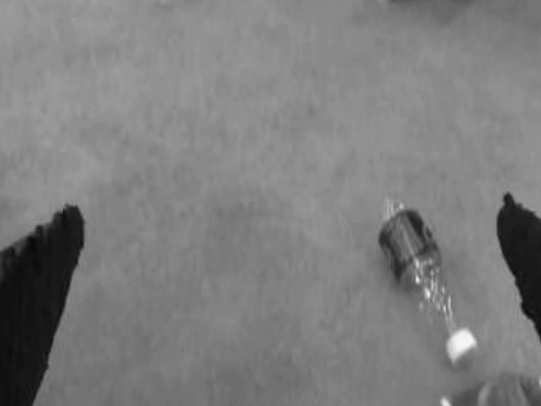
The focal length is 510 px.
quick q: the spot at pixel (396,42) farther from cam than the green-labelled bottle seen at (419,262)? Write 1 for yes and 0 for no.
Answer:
1
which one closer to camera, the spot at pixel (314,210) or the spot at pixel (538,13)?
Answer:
The spot at pixel (314,210)
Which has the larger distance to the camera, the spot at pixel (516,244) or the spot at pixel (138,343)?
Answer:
The spot at pixel (138,343)
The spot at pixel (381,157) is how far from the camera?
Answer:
0.815 m
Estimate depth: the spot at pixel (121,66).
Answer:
0.884 m
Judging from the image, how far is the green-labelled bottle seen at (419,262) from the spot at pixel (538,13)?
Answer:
0.853 m
